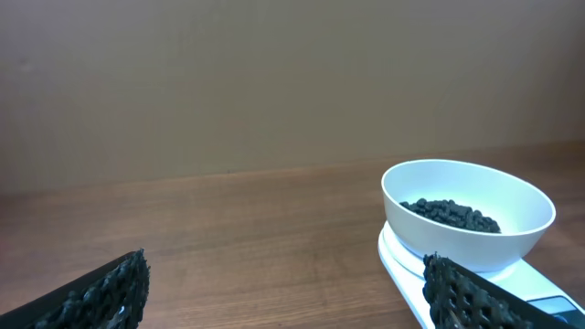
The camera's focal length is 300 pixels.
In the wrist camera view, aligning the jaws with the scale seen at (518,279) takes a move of 23.9 cm to the right and 17.3 cm down.
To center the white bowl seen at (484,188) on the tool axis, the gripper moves 24.7 cm to the right and 12.2 cm down.
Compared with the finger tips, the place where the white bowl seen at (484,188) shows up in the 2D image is higher.
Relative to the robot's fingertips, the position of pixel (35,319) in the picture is lower.
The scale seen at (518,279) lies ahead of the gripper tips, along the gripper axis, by 15.6 cm.
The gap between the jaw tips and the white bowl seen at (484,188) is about 37.7 cm.
